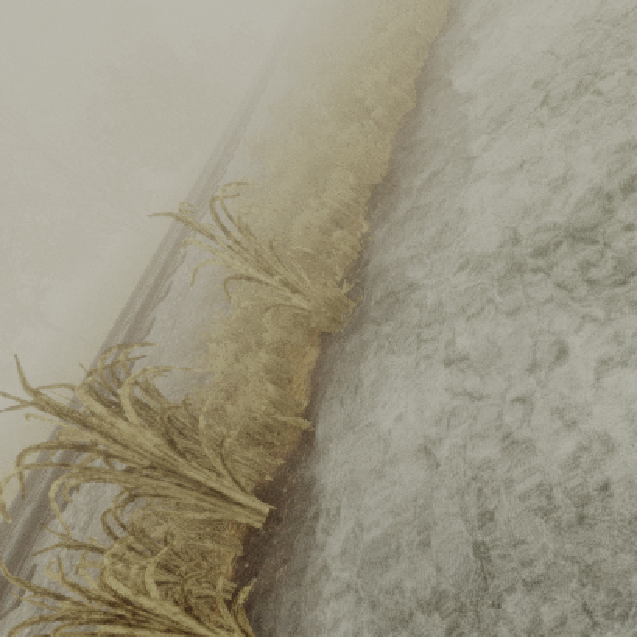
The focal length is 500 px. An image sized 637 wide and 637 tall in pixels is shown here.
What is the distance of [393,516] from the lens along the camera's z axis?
2.95 metres

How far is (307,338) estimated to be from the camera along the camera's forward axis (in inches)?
200

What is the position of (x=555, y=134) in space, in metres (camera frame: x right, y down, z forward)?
(1.96, -1.51, 3.95)

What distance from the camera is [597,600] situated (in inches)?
73.9

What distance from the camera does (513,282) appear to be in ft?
10.9

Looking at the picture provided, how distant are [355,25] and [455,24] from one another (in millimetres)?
5469

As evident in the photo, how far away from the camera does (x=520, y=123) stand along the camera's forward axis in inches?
175

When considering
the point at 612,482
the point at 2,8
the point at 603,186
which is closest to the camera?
the point at 612,482

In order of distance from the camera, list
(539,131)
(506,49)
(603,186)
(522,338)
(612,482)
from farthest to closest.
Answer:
(506,49)
(539,131)
(603,186)
(522,338)
(612,482)

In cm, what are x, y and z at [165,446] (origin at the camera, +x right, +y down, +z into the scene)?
(-103, 88, 354)

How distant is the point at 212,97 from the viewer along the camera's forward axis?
84.7 feet

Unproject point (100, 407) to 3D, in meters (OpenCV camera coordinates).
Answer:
(-1.38, 0.57, 3.36)

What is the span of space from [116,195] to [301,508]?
24.5 metres

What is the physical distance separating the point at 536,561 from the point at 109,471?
8.55 feet

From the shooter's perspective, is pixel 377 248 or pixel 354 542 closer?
pixel 354 542

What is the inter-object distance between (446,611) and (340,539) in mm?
966

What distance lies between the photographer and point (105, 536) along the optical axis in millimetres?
4749

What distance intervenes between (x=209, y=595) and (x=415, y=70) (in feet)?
22.8

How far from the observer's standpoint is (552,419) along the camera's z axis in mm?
2489

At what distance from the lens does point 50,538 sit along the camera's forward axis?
5.57 metres

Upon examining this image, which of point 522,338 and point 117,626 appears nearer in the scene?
point 117,626

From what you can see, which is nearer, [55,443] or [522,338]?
[522,338]
